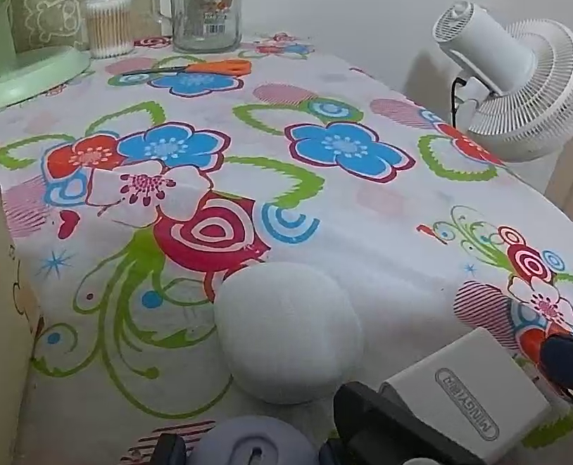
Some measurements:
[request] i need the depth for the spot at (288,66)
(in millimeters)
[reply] 424 mm from the camera.
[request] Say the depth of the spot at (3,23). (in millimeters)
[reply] Around 356 mm.
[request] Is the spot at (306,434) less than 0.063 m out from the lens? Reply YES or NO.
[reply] NO
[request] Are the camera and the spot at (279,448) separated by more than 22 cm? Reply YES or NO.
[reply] NO
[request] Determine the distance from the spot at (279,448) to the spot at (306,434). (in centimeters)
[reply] It comes to 2.1 cm.
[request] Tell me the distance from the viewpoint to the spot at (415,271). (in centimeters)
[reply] The depth is 18.8 cm.
